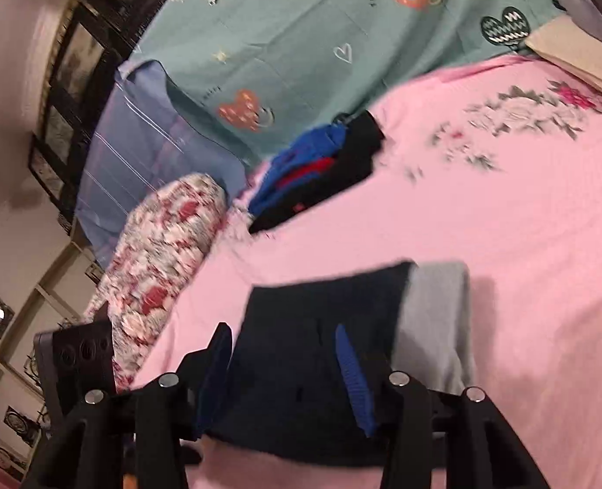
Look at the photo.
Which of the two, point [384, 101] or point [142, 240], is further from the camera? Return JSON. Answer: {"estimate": "point [142, 240]"}
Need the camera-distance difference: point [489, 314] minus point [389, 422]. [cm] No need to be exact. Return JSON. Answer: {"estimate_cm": 10}
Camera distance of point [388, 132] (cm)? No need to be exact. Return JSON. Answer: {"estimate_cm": 47}
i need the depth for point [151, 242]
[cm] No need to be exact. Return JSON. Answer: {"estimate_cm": 70}
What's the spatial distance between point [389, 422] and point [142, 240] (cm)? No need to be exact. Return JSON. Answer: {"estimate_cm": 89}
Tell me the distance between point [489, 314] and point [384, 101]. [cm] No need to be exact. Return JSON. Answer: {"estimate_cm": 52}
